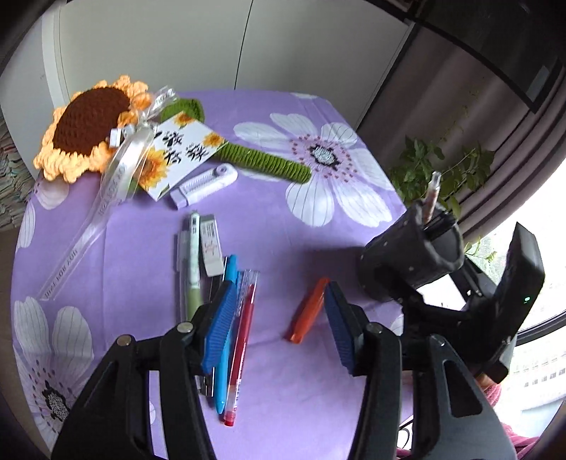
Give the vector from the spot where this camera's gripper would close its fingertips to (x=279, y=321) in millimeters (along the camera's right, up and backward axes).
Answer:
(-3, -45, -50)

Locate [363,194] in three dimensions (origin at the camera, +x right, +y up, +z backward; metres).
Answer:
(0.113, 0.052, -0.290)

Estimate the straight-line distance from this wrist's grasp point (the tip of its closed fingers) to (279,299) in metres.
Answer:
0.066

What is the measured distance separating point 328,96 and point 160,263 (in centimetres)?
74.7

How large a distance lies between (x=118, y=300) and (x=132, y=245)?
57 millimetres

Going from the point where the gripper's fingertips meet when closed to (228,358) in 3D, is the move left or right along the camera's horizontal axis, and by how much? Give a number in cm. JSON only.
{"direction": "left", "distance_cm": 4.5}

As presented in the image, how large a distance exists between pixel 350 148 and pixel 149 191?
1.021 feet

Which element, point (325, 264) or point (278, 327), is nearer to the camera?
point (278, 327)

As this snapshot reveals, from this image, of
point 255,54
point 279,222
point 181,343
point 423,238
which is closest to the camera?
point 181,343

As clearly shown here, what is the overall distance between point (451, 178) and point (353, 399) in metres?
0.632

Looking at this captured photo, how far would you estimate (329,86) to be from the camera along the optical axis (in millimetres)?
613

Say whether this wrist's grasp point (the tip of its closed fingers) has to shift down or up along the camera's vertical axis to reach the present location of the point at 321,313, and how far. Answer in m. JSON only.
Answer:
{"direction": "down", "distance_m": 0.043}

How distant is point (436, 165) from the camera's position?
54.1 centimetres

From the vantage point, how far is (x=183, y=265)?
0.177m

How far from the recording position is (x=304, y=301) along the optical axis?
195mm

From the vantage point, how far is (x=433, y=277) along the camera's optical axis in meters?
0.151

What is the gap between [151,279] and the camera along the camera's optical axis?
6.56 inches

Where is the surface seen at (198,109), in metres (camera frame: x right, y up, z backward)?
(-0.129, 0.184, -0.272)

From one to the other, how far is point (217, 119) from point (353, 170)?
228mm

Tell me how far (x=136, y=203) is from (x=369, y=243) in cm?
25.8

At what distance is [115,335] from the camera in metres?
0.131

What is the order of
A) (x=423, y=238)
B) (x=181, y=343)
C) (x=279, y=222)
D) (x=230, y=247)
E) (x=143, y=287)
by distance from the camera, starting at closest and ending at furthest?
(x=181, y=343) → (x=423, y=238) → (x=143, y=287) → (x=230, y=247) → (x=279, y=222)

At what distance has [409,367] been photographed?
0.209ft

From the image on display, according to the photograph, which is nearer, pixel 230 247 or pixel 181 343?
pixel 181 343

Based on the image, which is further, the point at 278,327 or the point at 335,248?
the point at 335,248

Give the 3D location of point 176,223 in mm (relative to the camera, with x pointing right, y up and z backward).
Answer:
(-108, 8, -200)

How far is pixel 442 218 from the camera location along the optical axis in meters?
0.122
